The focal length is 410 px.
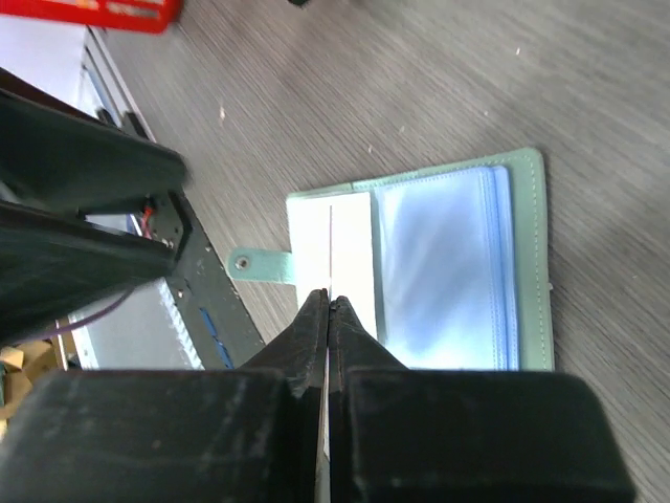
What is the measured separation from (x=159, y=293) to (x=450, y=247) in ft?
1.247

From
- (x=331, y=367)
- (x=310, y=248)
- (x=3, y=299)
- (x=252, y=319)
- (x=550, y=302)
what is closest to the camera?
(x=331, y=367)

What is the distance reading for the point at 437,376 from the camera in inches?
1.33

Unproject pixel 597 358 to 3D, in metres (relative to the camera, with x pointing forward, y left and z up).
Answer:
(0.153, -0.098, -0.041)

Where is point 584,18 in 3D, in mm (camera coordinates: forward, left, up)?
(146, -89, 84)

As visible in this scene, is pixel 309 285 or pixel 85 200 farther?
pixel 309 285

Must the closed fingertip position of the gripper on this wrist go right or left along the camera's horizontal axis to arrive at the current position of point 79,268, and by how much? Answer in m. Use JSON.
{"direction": "left", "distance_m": 0.083}

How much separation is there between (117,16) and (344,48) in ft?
0.739

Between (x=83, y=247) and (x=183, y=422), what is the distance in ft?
0.398

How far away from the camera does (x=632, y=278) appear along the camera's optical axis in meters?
0.143

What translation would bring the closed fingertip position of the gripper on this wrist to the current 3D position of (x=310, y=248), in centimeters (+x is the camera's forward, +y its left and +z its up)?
(10.8, 1.4, 1.9)

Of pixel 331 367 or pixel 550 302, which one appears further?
pixel 550 302

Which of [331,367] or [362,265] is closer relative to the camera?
[331,367]

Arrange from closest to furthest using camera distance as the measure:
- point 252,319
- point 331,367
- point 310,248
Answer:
point 331,367 → point 310,248 → point 252,319

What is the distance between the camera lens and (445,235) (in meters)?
0.191

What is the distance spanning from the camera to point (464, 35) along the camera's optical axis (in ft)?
0.587

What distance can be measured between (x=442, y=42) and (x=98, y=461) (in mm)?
204

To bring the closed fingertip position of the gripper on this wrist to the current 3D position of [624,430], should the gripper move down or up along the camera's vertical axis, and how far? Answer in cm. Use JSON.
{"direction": "down", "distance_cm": 4.8}

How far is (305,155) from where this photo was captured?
263 millimetres

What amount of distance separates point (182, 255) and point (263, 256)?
0.144 metres

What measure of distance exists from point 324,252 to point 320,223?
0.018m

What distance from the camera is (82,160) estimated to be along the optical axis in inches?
6.77

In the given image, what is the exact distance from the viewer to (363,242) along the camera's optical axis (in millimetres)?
226

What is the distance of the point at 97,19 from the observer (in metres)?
0.330

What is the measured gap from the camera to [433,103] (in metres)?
0.193

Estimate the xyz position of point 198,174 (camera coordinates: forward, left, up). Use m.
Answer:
(0.374, 0.126, 0.070)

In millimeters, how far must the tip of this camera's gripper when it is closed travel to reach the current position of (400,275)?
69
